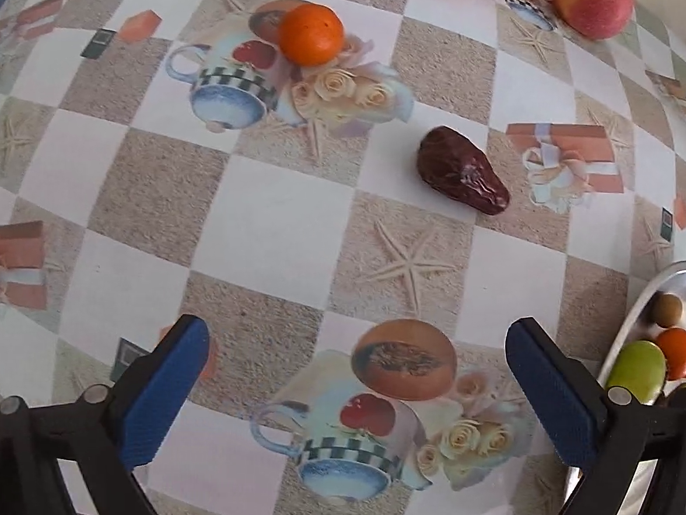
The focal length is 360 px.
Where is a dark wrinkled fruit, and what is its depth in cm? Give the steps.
Pixel: (453, 166)
Edge pixels: (449, 197), (480, 150)
Size in pixels = √((480 − 449)² + (197 − 150)²) = 56 px
True size ≈ 2.7 cm
Distance = focal length × true size / size in pixels = 360 × 2.7 / 56 = 17.4 cm
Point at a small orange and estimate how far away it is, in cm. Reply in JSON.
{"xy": [311, 31], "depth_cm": 16.7}
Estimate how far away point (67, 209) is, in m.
0.15
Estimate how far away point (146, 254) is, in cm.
15.4
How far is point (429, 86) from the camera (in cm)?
20.1
